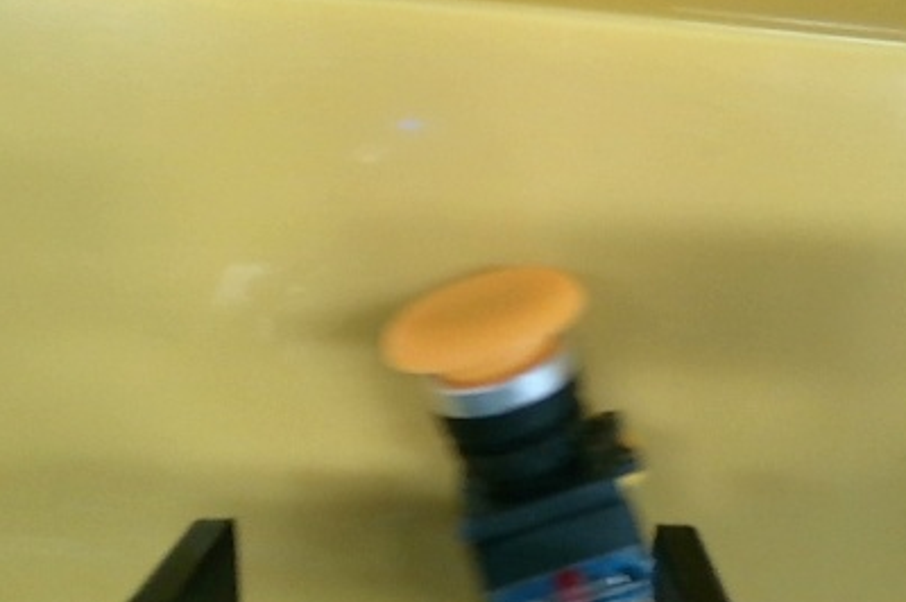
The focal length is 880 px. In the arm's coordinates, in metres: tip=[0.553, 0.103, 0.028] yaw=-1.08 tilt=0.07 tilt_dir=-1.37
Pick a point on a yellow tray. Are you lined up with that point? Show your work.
Yellow tray: at (166, 89)
Going straight down, the gripper lands at: (452, 538)
Gap right in the picture ≈ -0.055 m
Gap up in the picture ≈ 0.088 m
Picture right, in the arm's axes = (cos(yaw), sin(yaw)) = (cos(-1.08), sin(-1.08)) = (0.471, -0.882)
Picture up, in the arm's axes = (-sin(yaw), cos(yaw)) = (0.882, 0.471)
Move = gap right × picture right + gap up × picture up = -0.055 × (0.471, -0.882) + 0.088 × (0.882, 0.471) = (0.052, 0.090) m
Goal = tip + move = (0.553, 0.103) + (0.052, 0.090) = (0.605, 0.193) m
Length of the move = √(0.052² + 0.090²) = 0.104 m
Lined up (within 0.02 m)? 0.104 ≥ 0.02, so no
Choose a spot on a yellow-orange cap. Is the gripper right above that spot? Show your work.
Yellow-orange cap: at (492, 322)
Going straight down, the gripper lands at: (452, 538)
Gap right in the picture ≈ 0.008 m
Gap up in the picture ≈ 0.043 m
Picture right, in the arm's axes = (cos(yaw), sin(yaw)) = (cos(-1.08), sin(-1.08)) = (0.471, -0.882)
Picture up, in the arm's axes = (-sin(yaw), cos(yaw)) = (0.882, 0.471)
Move = gap right × picture right + gap up × picture up = 0.008 × (0.471, -0.882) + 0.043 × (0.882, 0.471) = (0.042, 0.013) m
Goal = tip + move = (0.553, 0.103) + (0.042, 0.013) = (0.595, 0.116) m
Length of the move = √(0.042² + 0.013²) = 0.044 m
Lined up (within 0.02 m)? 0.044 ≥ 0.02, so no
